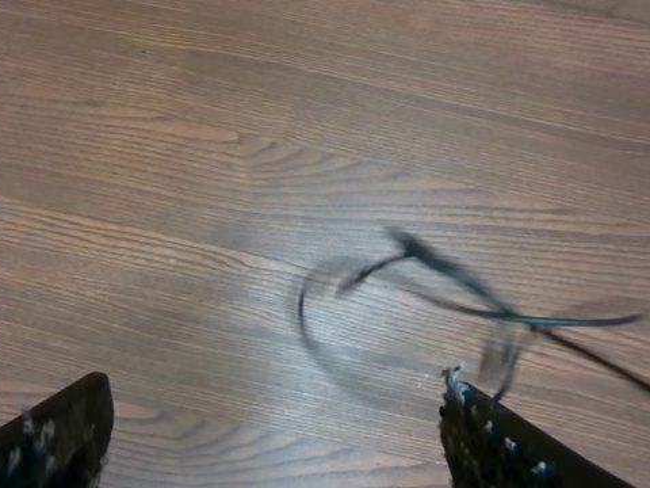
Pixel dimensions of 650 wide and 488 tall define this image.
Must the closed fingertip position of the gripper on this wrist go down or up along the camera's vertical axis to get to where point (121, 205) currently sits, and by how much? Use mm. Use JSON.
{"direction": "up", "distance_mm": 73}

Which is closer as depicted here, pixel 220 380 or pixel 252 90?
pixel 220 380

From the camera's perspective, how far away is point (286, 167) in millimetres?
461

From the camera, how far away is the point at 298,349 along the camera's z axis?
429 millimetres

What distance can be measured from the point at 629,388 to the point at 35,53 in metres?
0.713

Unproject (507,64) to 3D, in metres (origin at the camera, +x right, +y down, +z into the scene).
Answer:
(0.210, -0.208, 0.529)

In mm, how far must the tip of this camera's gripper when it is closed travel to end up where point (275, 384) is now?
342

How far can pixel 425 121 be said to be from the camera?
0.498 metres

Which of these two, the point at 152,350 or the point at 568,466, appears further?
the point at 152,350

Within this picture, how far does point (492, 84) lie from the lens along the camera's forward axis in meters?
0.521

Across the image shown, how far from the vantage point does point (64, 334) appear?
1.294 ft

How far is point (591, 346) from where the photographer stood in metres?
0.479

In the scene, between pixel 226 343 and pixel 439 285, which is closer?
pixel 226 343

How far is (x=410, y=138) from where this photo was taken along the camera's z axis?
49.1cm

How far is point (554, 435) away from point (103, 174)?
1.717 feet

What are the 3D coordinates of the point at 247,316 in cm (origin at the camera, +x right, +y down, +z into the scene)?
(-7.7, 7.1, 42.6)

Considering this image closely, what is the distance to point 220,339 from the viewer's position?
418 mm

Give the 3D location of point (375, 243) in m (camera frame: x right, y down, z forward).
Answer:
(0.051, -0.001, 0.462)

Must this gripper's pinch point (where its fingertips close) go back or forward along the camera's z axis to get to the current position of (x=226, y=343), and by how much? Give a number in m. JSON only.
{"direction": "forward", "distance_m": 0.324}

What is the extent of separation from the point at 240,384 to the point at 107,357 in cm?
12.8

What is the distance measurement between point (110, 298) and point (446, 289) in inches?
13.22

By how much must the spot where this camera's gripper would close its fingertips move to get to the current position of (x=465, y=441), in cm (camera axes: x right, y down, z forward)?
(3.7, 0.4, -0.7)

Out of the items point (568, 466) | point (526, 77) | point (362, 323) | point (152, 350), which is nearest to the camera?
point (568, 466)

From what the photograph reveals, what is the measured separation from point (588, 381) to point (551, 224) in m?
0.166

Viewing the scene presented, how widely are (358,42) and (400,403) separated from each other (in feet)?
1.282

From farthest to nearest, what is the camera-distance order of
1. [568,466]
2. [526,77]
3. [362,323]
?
[526,77] > [362,323] > [568,466]

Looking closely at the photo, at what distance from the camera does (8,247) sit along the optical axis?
40.0 centimetres
